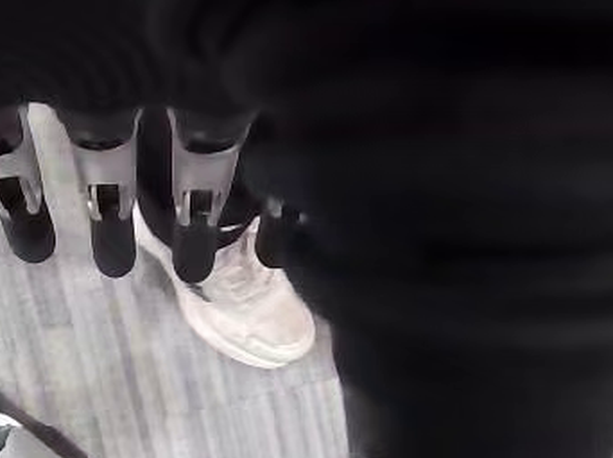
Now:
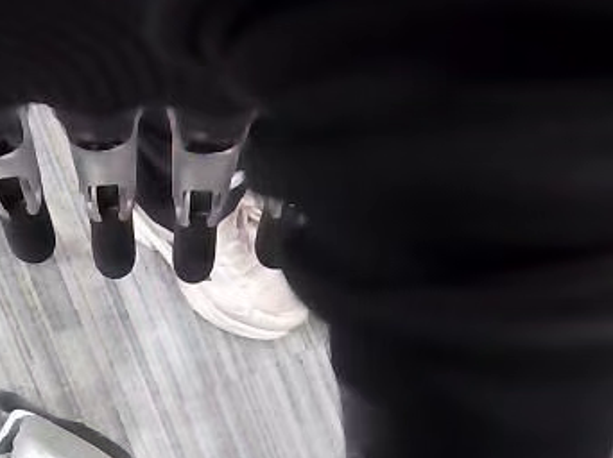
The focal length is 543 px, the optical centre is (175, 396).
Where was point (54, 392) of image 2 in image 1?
[34, 390]
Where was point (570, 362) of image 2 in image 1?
on the gripper
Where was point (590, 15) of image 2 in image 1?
on the gripper
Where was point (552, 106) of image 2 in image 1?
on the gripper
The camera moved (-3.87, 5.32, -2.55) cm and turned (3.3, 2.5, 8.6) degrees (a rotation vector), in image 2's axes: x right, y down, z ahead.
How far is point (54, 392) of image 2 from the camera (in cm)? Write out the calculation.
Match in image 1: (34, 390)
Lens distortion: small
With the camera's turn undone = (34, 390) rotated by (-3.3, -2.5, -8.6) degrees = (11, 445)
Disparity in y = 445 − 392 = 53 px
Pixels from centre = 445 − 396 = 49 px
Depth = (focal length × move down − pixels from centre × move ahead) / disparity = (543 × 5.32 − 49 × (-2.55)) / 53 = (2888.76 − (-124.95)) / 53 = 3013.71 / 53 = 56.9 cm
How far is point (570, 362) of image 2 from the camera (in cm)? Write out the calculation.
Match in image 1: it moves with the camera, so can't triangulate
Estimated depth ≈ 6.1 cm
